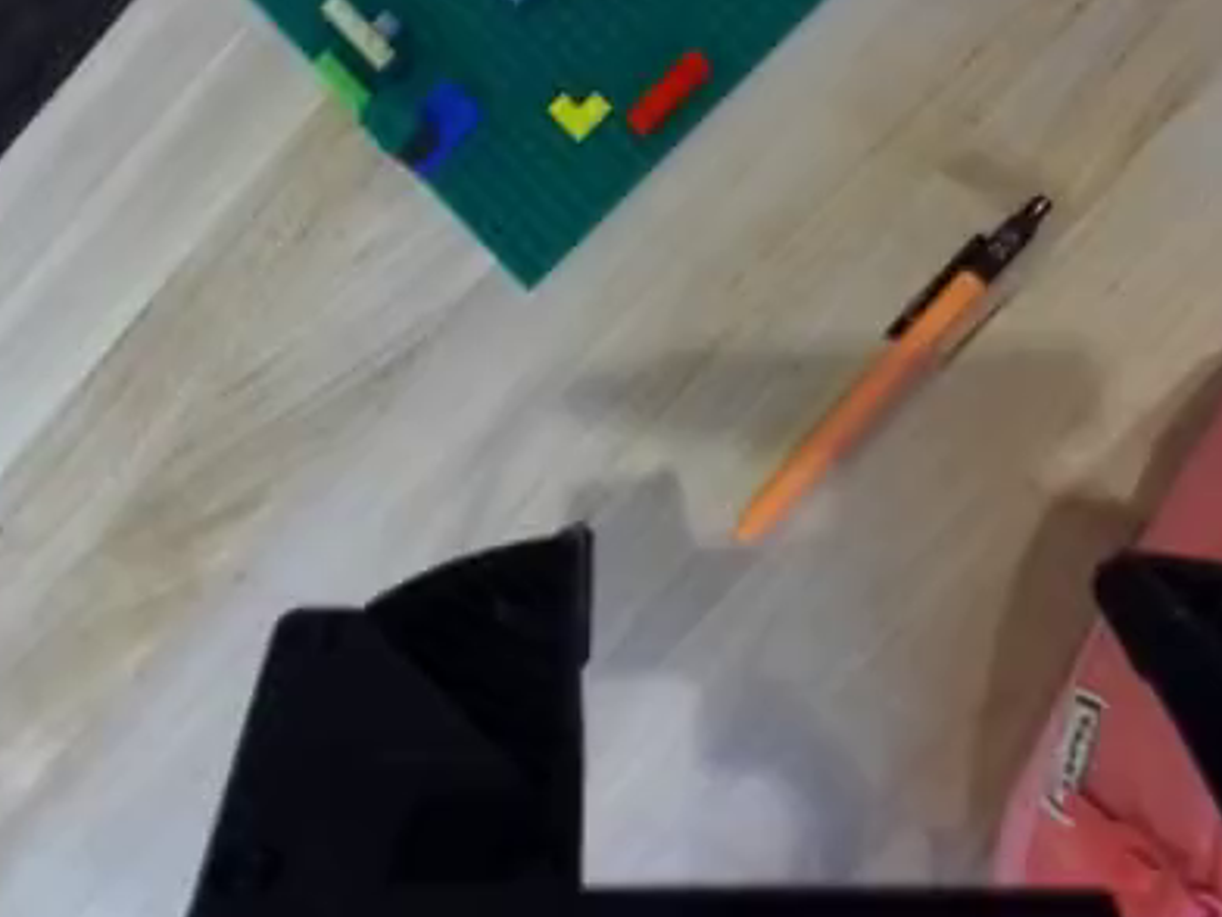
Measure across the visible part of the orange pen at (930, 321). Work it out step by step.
Real size ≈ 14.4 cm
Edges: (737, 529), (1045, 199)
Size in pixels = √((1045 - 737)² + (529 - 199)²) = 451 px
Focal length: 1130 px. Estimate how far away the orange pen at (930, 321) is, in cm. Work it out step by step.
Depth = focal length · real size / size in pixels = 1130 · 14.4 / 451 = 36.1 cm
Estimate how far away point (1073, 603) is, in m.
0.361
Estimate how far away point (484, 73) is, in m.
0.403
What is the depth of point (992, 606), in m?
0.365
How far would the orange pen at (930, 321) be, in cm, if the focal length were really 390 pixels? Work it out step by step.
Depth = focal length · real size / size in pixels = 390 · 14.4 / 451 = 12.5 cm
